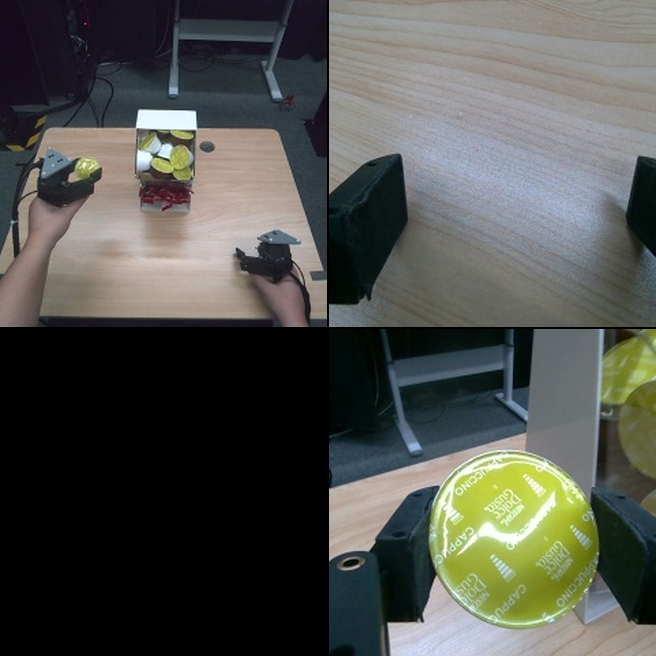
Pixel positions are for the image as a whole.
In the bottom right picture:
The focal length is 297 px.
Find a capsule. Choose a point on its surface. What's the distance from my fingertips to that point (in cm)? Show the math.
Where the fingertips would meet: at (511, 512), depth ~ 11.4 cm
Capsule: at (513, 537), depth ~ 7.5 cm
Ahead = object depth - fingertip depth = 7.5 - 11.4 = -3.9 cm
Right of the fingertips ~ -0.3 cm
Down from the fingertips ~ 0.4 cm
Distance = sqrt(ahead**2 + right**2 + down**2) = sqrt((-3.9)**2 + (-0.3)**2 + 0.4**2) = 3.9 cm
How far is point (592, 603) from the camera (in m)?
0.294
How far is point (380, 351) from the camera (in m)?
1.652
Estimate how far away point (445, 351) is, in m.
1.809
